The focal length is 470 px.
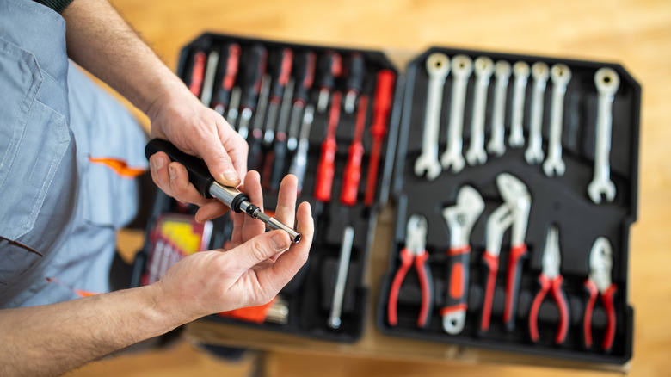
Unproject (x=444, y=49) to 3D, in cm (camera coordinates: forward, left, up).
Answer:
(100, -23, 30)

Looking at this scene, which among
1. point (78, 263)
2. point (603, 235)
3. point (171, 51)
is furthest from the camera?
point (171, 51)

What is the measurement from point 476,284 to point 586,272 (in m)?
0.20

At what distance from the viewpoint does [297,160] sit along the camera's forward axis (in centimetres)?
96

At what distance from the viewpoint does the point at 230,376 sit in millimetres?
1358

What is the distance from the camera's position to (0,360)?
49 cm

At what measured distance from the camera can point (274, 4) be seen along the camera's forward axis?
5.22 feet

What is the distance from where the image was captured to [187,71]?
1.04 metres

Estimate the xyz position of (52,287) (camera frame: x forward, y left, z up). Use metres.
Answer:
(0.69, 0.42, -0.15)

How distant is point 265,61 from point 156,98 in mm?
421

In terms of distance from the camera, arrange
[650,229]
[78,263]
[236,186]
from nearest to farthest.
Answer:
1. [236,186]
2. [78,263]
3. [650,229]

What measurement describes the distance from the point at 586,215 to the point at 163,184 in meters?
0.77

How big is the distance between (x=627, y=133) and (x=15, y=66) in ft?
3.42

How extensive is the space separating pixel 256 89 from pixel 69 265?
505mm

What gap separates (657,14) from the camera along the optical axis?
1.44 m

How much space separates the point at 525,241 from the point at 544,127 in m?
0.25

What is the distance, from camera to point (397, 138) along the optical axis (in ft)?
3.22

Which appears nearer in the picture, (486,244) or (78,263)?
(78,263)

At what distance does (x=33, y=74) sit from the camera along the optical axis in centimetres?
56

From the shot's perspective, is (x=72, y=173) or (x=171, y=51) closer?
(x=72, y=173)

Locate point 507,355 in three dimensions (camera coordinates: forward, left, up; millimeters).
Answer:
(879, -325, -314)

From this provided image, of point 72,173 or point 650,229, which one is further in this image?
point 650,229

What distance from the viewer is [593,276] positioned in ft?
2.89
